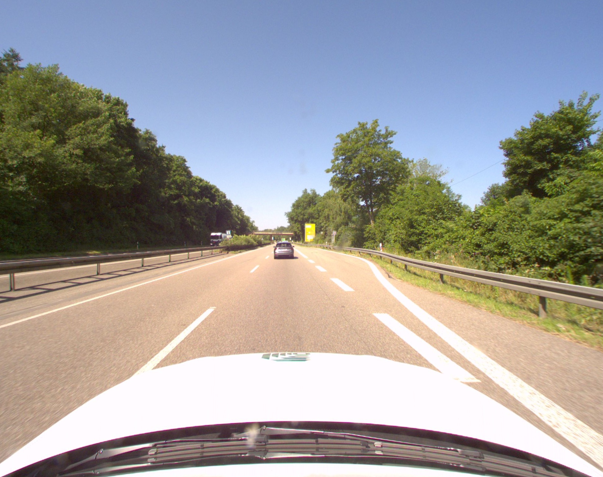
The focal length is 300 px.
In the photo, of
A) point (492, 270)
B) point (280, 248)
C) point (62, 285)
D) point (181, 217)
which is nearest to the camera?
point (492, 270)

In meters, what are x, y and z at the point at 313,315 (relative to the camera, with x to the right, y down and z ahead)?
(0.22, 1.56, 6.16)

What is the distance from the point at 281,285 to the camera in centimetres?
1026

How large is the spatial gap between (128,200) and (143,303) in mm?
53717

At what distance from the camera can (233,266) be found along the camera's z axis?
18.5 metres

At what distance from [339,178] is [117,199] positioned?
34.1 meters

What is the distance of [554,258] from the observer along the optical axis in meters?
7.85

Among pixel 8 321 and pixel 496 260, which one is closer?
pixel 8 321

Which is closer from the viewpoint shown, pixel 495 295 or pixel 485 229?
pixel 495 295

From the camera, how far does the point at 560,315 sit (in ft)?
20.1

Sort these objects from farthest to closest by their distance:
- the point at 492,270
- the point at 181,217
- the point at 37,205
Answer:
1. the point at 181,217
2. the point at 37,205
3. the point at 492,270

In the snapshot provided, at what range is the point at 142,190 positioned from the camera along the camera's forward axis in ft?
161

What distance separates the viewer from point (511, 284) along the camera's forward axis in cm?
668

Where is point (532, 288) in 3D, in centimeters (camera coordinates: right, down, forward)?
(447, 96, 615)

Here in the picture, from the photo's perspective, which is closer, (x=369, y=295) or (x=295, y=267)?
(x=369, y=295)

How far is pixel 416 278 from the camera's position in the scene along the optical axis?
1183 centimetres

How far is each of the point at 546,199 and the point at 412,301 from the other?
16.2ft

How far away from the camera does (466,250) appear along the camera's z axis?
11.6m

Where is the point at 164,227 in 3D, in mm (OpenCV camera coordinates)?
(-26326, -2037, 55203)

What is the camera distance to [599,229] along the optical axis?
689 centimetres

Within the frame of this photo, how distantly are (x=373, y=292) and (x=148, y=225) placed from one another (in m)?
51.2

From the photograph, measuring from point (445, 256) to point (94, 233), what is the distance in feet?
126

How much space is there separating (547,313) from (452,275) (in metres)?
3.00
